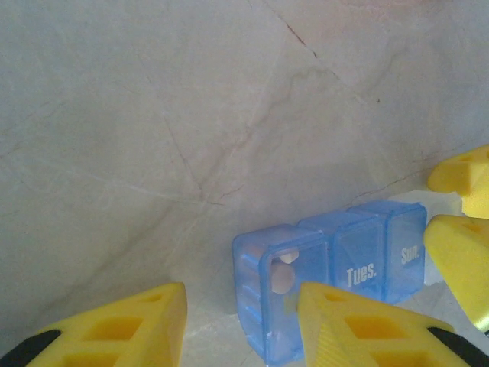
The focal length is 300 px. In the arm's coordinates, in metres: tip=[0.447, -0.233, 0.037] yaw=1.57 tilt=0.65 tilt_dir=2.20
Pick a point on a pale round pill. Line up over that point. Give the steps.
Pale round pill: pixel (283, 280)
Where the gripper would land: (236, 293)
Gap right in the picture ≈ 0.010 m
Gap up in the picture ≈ 0.006 m
Picture right, in the arm's axes = (cos(yaw), sin(yaw)) = (cos(1.57), sin(1.57)) = (0.001, 1.000)
Picture up, in the arm's axes = (-sin(yaw), cos(yaw)) = (-1.000, 0.001)
Move = gap right · picture right + gap up · picture up = 0.010 · (0.001, 1.000) + 0.006 · (-1.000, 0.001) = (-0.006, 0.010) m
Target = tip + move = (0.447, -0.233) + (-0.006, 0.010) = (0.441, -0.223) m
Length of the move = √((-0.006)² + 0.010²) = 0.012 m
Lined up to begin with (within 0.02 m)? 0.012 < 0.02, so yes
